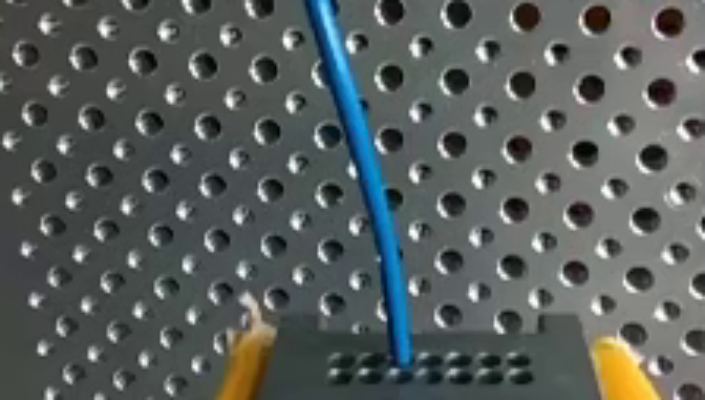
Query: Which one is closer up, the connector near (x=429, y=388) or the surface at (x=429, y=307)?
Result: connector near (x=429, y=388)
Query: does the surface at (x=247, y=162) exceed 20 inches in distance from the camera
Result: No
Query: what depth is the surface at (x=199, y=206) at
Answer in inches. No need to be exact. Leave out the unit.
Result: 13
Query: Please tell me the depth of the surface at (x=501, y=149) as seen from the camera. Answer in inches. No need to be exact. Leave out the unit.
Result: 11
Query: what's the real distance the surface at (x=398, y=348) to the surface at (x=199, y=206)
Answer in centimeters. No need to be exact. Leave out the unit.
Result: 22
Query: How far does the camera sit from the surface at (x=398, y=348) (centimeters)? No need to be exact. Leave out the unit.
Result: 11
